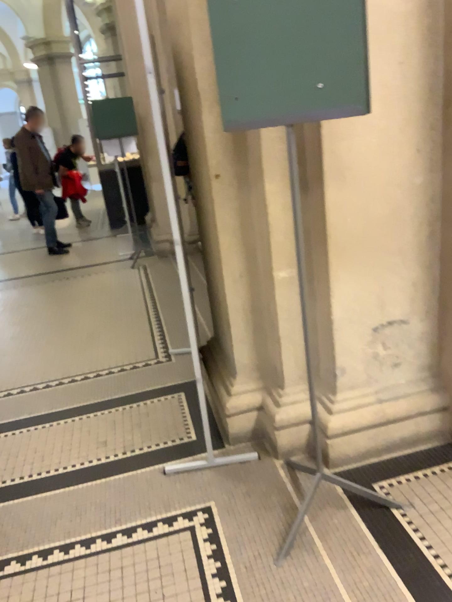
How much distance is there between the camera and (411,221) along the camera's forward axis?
1995mm

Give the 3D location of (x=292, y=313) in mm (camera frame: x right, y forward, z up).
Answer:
(274, 2131, -57)

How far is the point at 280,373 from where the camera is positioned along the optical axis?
231cm

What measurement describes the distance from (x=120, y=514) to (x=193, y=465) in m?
0.39

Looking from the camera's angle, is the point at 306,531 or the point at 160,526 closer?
the point at 306,531

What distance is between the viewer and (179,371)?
3.23 metres

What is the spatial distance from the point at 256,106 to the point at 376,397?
52.1 inches

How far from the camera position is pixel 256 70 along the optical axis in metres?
1.49

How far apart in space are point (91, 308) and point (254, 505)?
3043mm

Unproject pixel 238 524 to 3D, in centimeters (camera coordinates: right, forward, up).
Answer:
(4, 193, -86)

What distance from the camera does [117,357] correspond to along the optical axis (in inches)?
140

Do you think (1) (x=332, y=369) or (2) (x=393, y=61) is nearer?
(2) (x=393, y=61)

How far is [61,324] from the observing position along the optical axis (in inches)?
170

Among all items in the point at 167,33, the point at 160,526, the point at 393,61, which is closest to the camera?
the point at 393,61

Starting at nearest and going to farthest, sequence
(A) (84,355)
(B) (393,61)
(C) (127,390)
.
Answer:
(B) (393,61) → (C) (127,390) → (A) (84,355)

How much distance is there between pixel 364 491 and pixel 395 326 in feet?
2.21

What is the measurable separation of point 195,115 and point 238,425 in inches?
56.6

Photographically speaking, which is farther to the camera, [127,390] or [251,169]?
[127,390]

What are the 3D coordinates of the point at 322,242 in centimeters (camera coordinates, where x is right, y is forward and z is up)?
(37, 196, 22)

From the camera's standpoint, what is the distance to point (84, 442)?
2590 millimetres

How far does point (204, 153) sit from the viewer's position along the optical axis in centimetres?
211

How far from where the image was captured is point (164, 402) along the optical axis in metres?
2.86

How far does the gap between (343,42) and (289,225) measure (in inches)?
31.0
